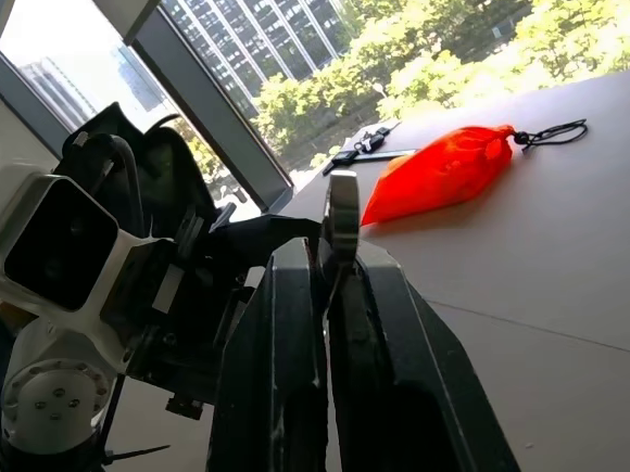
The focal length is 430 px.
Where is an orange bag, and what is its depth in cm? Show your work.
Position in the image: (440, 174)
Opposite edges: (371, 195), (512, 148)
Span in pixels = sqrt((512 - 371)^2 + (195 - 148)^2) = 149 px
Actual span: about 17.9 cm
Distance = focal length * actual span / span in pixels = 430 * 17.9 / 149 = 51.7 cm
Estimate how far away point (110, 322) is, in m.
0.179
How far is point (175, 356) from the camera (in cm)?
17.6
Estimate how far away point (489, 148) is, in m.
0.509
